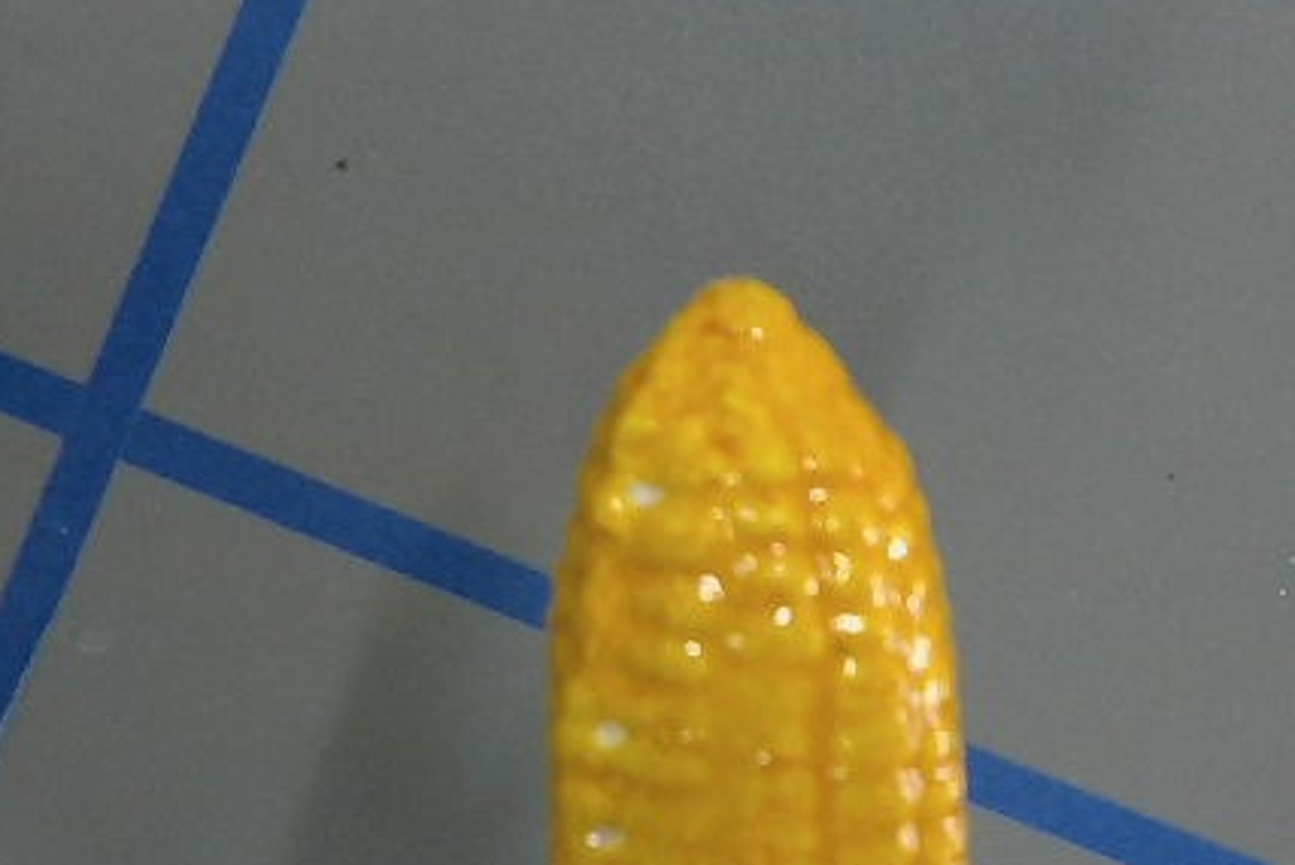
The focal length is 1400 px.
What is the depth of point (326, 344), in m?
0.243
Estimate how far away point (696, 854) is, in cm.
12.3
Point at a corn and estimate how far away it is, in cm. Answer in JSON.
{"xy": [759, 754], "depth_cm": 12.3}
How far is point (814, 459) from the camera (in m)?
0.133
